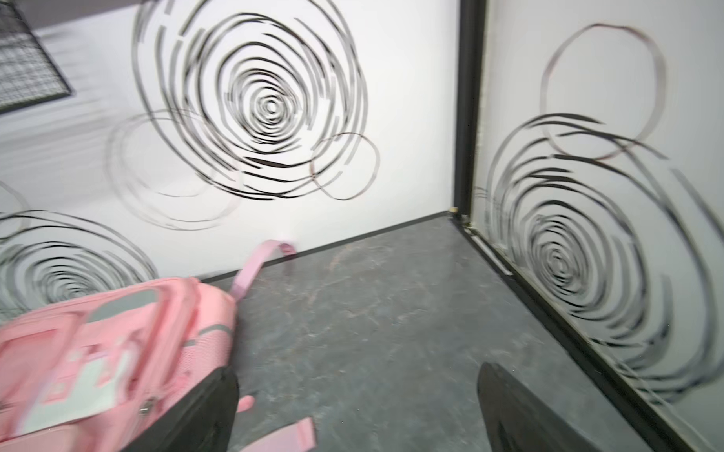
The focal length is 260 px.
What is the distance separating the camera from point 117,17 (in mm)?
321

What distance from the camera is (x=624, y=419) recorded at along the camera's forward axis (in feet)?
0.75

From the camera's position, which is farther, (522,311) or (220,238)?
(220,238)

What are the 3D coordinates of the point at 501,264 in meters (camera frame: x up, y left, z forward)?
(-0.062, -0.236, 0.450)

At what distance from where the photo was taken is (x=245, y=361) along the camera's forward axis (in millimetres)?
337

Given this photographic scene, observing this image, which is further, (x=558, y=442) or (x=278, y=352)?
(x=278, y=352)

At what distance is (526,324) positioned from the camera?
311 millimetres

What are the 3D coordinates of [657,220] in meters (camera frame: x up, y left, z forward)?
(0.005, -0.252, 0.230)

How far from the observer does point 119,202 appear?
17.06 inches

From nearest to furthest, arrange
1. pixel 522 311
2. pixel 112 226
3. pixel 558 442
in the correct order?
pixel 558 442 < pixel 522 311 < pixel 112 226

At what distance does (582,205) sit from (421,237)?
0.740ft

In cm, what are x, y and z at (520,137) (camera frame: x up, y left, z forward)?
(11.4, -21.8, 36.5)

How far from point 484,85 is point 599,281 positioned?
0.971 ft

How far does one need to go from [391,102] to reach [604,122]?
0.892 feet

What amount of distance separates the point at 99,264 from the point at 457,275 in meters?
0.63

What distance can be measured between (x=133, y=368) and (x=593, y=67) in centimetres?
55.7

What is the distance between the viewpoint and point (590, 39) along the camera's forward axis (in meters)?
0.25

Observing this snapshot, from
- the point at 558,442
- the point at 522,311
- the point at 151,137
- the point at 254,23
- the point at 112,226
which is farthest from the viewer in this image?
the point at 112,226

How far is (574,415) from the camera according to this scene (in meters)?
0.24

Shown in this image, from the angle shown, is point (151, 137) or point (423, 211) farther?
point (423, 211)

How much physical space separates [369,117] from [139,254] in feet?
1.58

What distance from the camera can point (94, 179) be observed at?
0.41 meters

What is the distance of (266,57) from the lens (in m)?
0.37
